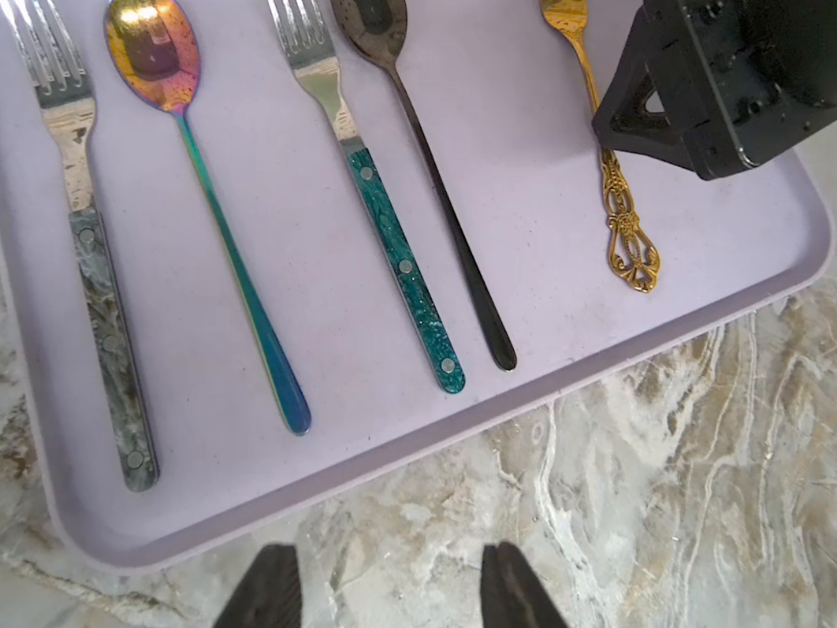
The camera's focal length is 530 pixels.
The alignment correction needed for the teal handle seen at (367, 175) in the gripper's own frame is 1.5 cm left and 1.0 cm up.
The approach depth from the fingertips to the grey handle seen at (99, 283) is about 13.5 cm.
To center the rainbow spoon seen at (151, 40) on the tool axis, the gripper moves 11.4 cm left and 6.4 cm up.
The lateral move that lines the hand up with the lilac tray seen at (740, 234) is 17.7 cm right.
